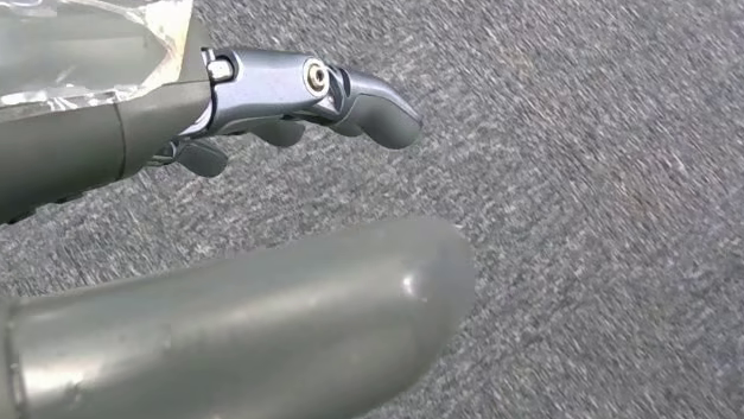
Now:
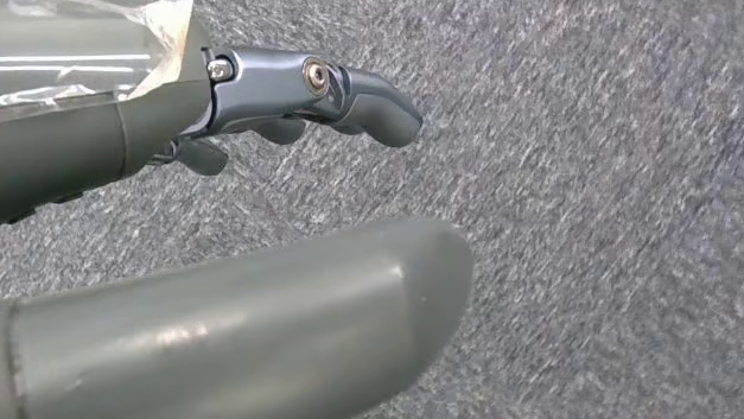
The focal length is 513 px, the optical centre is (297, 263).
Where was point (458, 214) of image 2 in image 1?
hidden
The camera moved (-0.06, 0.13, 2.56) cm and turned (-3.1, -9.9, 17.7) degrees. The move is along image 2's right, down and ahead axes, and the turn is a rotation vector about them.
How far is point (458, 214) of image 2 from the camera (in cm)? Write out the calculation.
Same point in image 1: hidden, so can't triangulate
Depth ≈ 38.3 cm
